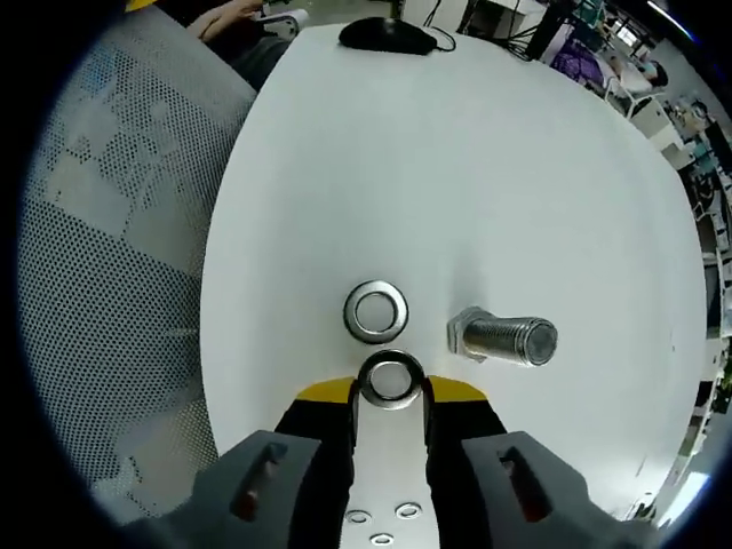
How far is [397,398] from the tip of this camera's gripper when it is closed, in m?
0.017

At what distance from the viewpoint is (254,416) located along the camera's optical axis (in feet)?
0.399

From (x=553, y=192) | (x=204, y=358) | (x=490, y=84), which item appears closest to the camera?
(x=204, y=358)

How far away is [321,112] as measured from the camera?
0.538 ft

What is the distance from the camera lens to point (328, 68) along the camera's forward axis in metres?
0.178

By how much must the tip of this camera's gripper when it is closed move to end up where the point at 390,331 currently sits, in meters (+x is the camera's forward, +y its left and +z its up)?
(0.009, 0.006, 0.022)

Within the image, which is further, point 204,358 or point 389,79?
point 389,79

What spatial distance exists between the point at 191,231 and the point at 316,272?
12.3cm

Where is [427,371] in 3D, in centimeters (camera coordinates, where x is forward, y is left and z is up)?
(13.4, -2.7, -5.9)

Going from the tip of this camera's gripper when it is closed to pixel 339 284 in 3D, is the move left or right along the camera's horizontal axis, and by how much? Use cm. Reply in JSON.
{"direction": "left", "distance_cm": 3.7}

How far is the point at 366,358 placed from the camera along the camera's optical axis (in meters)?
0.134

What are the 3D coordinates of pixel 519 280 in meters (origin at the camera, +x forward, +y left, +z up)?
(0.148, -0.095, -0.006)

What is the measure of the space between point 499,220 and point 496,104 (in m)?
0.139

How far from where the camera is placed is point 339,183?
0.499ft

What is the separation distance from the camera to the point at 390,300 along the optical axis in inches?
5.51

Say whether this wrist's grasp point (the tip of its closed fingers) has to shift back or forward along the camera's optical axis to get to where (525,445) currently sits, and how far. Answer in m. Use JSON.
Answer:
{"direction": "back", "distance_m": 0.080}

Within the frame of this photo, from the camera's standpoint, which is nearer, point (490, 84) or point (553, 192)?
point (553, 192)

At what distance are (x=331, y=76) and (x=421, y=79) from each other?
0.089 m

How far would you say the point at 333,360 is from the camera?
13.2 cm

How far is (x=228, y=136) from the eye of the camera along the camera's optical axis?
0.165m

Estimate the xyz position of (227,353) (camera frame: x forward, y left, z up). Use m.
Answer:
(0.128, 0.102, -0.053)

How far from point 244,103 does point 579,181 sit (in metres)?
0.345

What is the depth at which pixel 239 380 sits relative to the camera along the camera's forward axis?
4.94 inches

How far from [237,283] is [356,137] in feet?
0.437

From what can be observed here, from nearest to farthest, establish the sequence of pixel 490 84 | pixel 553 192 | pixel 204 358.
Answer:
pixel 204 358, pixel 553 192, pixel 490 84

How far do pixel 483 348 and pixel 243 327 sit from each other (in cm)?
13.9
